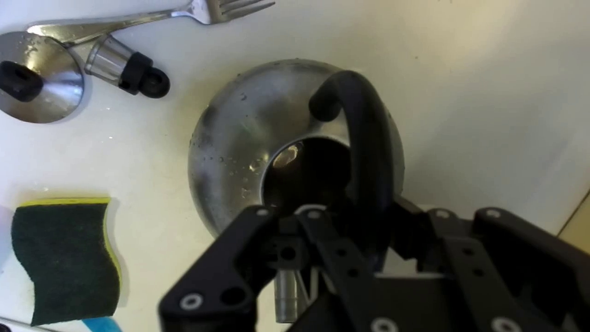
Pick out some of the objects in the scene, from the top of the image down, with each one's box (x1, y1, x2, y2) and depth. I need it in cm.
1. metal kettle lid: [0, 31, 84, 123]; 27.3 cm
2. stainless steel kettle: [189, 59, 404, 322]; 22.4 cm

